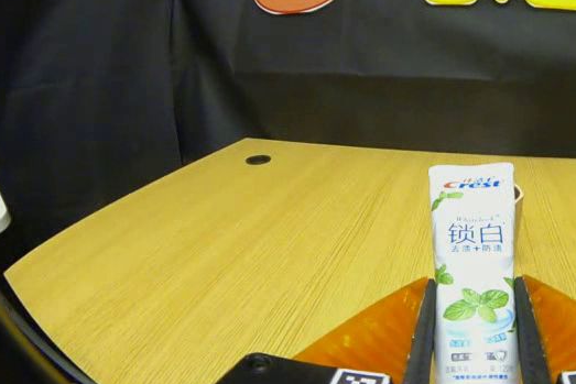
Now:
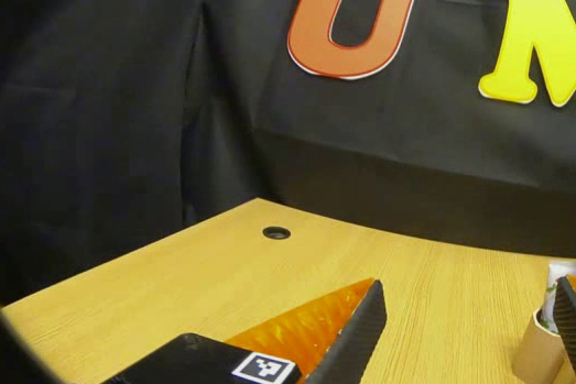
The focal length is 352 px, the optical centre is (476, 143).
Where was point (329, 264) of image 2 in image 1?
[301, 171]
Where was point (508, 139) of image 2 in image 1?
[458, 39]
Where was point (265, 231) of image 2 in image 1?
[248, 160]
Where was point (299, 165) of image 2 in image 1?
[277, 97]
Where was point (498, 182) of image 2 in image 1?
[454, 81]
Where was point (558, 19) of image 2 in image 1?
out of view
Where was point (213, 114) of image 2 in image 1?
[198, 69]
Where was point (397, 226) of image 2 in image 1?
[370, 138]
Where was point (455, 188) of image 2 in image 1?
[415, 93]
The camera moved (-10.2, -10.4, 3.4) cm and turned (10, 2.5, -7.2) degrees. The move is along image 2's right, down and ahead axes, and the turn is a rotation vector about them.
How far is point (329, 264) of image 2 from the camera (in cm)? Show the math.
Same point in image 1: (301, 171)
Lens distortion: too large to triangulate
Estimated depth ≈ 47.4 cm
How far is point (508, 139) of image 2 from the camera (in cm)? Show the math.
Same point in image 1: (458, 39)
Lens distortion: too large to triangulate
Estimated depth ≈ 64.3 cm
